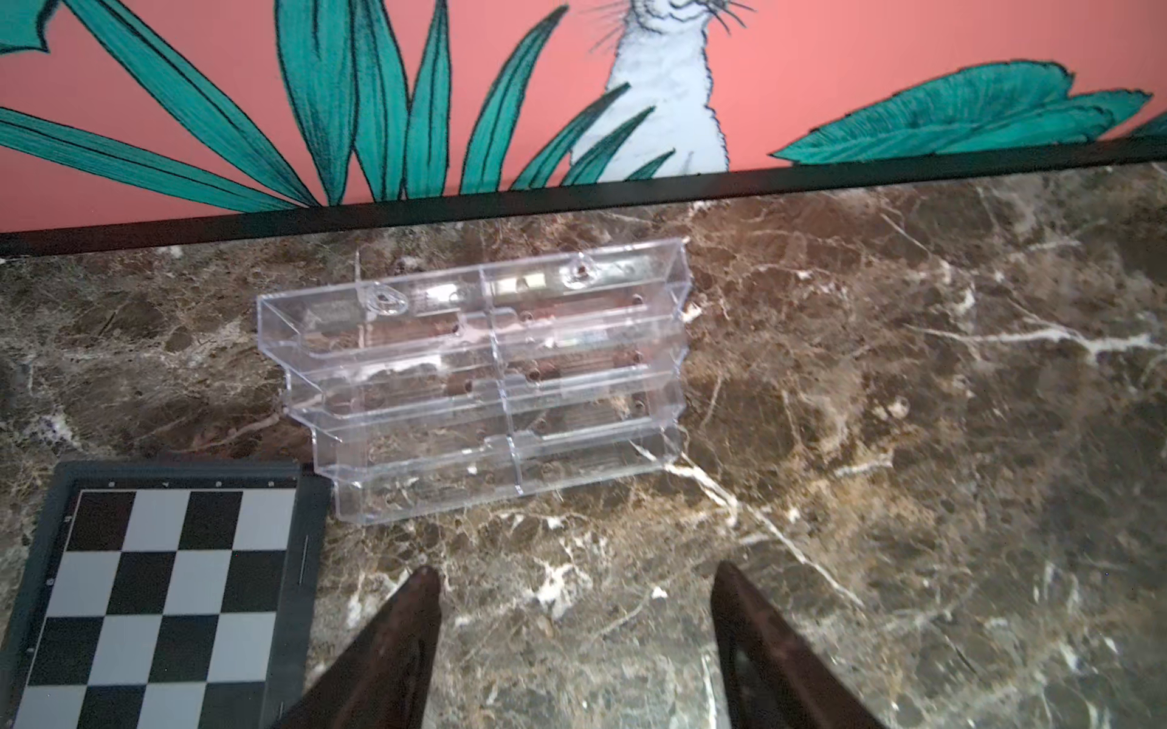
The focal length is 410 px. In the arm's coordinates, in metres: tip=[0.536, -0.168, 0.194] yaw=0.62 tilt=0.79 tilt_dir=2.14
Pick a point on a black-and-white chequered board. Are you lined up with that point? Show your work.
Black-and-white chequered board: pixel (160, 631)
Spot straight below the gripper: (554, 533)
Error right in the image ≈ -0.194 m
Error up in the image ≈ -0.038 m
Image right, in the arm's axes = (cos(yaw), sin(yaw)) = (cos(0.62), sin(0.62)) = (0.814, 0.581)
Image up, in the arm's axes = (-sin(yaw), cos(yaw)) = (-0.581, 0.814)
Move = error right × image right + error up × image up = -0.194 × (0.814, 0.581) + (-0.038) × (-0.581, 0.814) = (-0.136, -0.144) m
New position = tip + move = (0.536, -0.168) + (-0.136, -0.144) = (0.400, -0.312) m
Length of the move = √((-0.136)² + (-0.144)²) = 0.198 m
Lined up (within 0.02 m)? 0.198 ≥ 0.02, so no
